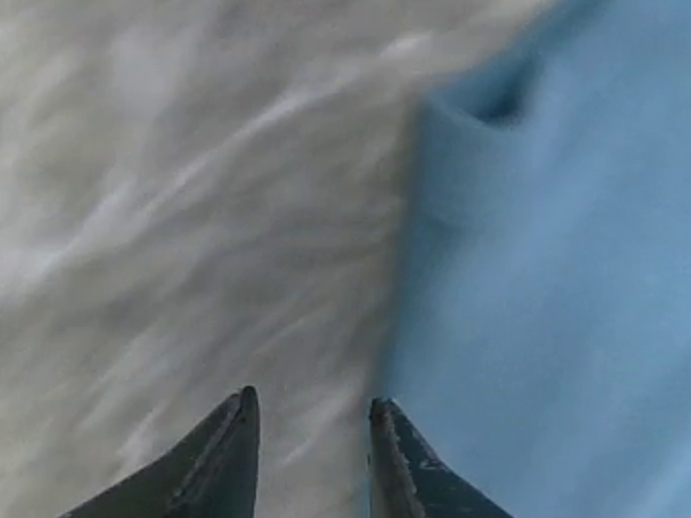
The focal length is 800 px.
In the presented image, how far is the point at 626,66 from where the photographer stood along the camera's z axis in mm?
187

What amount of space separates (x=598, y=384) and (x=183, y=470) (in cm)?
14.2

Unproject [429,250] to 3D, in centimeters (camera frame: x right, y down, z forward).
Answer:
(1.9, -0.2, 18.1)

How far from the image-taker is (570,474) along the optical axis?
0.22 meters

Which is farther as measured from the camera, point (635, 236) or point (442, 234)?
point (635, 236)

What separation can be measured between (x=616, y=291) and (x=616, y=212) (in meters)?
0.02

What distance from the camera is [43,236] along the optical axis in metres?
0.15

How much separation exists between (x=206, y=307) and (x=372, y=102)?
2.15 inches

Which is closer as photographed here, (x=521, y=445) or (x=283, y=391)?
(x=283, y=391)

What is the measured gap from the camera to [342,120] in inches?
6.50

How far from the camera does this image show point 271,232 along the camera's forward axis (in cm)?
16.6

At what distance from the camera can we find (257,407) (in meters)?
0.15

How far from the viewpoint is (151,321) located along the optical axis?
16.2 centimetres

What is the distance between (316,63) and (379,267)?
0.151ft

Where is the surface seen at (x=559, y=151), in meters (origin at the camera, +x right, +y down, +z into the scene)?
(0.050, -0.025, 0.187)

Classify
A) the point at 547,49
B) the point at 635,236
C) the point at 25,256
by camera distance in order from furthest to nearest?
the point at 635,236
the point at 547,49
the point at 25,256

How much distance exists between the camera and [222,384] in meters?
0.17

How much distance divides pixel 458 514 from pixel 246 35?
10.1 centimetres

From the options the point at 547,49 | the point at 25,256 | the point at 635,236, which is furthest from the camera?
the point at 635,236

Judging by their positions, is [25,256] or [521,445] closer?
[25,256]

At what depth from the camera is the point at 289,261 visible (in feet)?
0.56

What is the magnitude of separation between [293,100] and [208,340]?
0.05 m

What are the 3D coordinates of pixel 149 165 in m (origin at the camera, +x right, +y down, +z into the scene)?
(-0.037, -0.018, 0.153)
